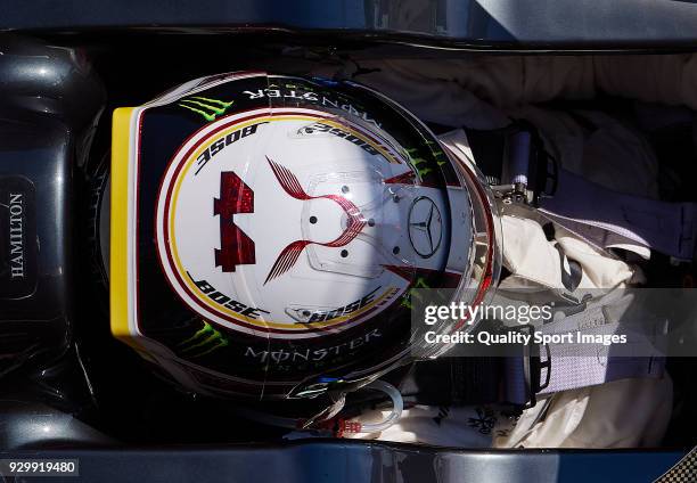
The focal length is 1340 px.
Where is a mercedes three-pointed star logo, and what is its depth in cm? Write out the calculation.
Position in the image: (425, 227)
Edge pixels: (423, 196), (426, 258)
Apparent size = √((426 - 423)² + (258 - 196)²) = 62 px
Physical size ≈ 5.2 cm
Depth = focal length · physical size / apparent size = 1340 · 5.2 / 62 = 112.4 cm
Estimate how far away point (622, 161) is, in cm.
138.9
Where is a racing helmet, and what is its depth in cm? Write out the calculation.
Position in the image: (286, 232)
Edge pixels: (101, 236), (498, 229)
Apparent size = √((498 - 101)² + (236 - 229)²) = 397 px
Physical size ≈ 32.9 cm
Depth = focal length · physical size / apparent size = 1340 · 32.9 / 397 = 111.0 cm
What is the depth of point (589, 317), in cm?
133.4
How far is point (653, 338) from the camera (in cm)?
134.1
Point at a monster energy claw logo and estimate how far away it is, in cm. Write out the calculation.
Position in the image: (205, 106)
Edge pixels: (179, 103), (227, 109)
Apparent size = √((227 - 179)² + (109 - 103)²) = 48 px
Physical size ≈ 4.1 cm
Depth = focal length · physical size / apparent size = 1340 · 4.1 / 48 = 114.5 cm
